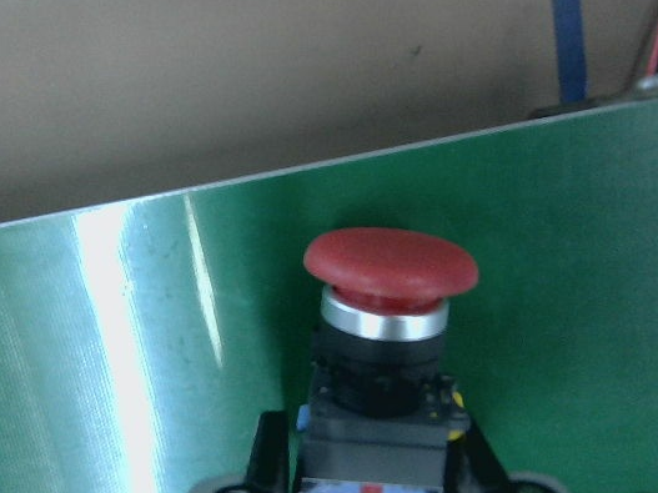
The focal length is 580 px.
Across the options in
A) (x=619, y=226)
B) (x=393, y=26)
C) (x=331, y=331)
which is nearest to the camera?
(x=331, y=331)

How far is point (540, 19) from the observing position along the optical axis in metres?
0.210

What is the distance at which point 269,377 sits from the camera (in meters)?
0.162

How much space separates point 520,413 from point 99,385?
118 millimetres

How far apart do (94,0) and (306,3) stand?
78 mm

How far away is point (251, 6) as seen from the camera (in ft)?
0.688

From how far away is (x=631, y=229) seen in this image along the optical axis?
154mm

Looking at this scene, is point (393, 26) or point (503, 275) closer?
point (503, 275)

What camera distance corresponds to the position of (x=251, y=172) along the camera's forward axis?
22.1cm

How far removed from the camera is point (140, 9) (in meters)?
0.210

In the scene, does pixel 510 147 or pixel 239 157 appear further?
pixel 239 157

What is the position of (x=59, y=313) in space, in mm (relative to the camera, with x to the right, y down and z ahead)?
(-74, 19, 160)

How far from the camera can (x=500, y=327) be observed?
159mm

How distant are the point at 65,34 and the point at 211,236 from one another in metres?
0.116

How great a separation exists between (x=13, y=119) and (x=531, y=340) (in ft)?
0.651

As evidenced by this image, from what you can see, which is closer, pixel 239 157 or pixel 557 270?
pixel 557 270

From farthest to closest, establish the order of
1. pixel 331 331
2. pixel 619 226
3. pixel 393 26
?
pixel 393 26, pixel 619 226, pixel 331 331

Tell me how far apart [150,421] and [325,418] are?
0.209ft

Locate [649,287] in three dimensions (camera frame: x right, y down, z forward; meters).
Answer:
(0.086, 0.011, 0.157)

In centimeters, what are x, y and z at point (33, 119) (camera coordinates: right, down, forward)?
(-11.2, -4.8, 21.7)

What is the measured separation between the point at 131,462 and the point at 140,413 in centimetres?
1.5

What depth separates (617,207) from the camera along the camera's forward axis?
15.3 cm

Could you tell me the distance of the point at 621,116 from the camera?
14.8 centimetres
